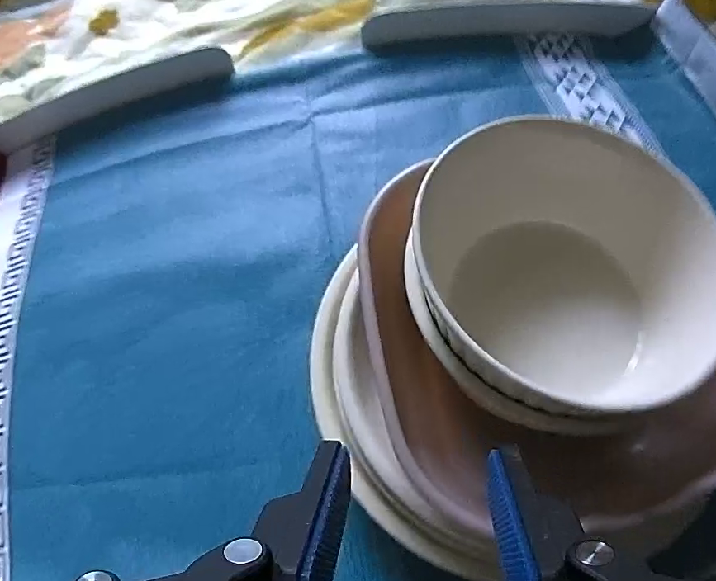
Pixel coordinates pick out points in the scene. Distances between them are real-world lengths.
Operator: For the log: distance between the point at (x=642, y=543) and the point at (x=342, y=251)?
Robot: 21.1 cm.
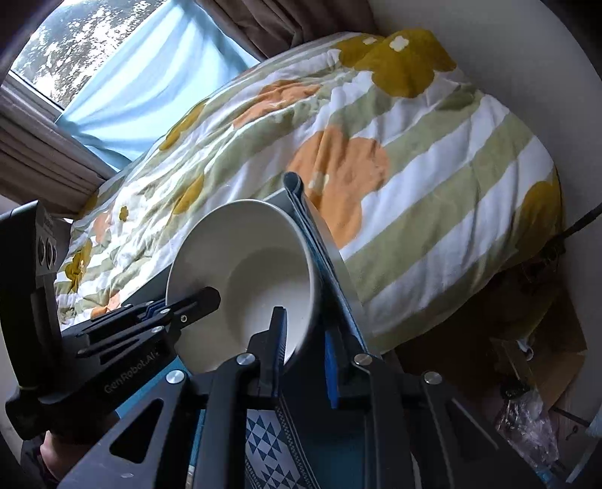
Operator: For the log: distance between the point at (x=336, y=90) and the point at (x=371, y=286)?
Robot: 45.2 cm.
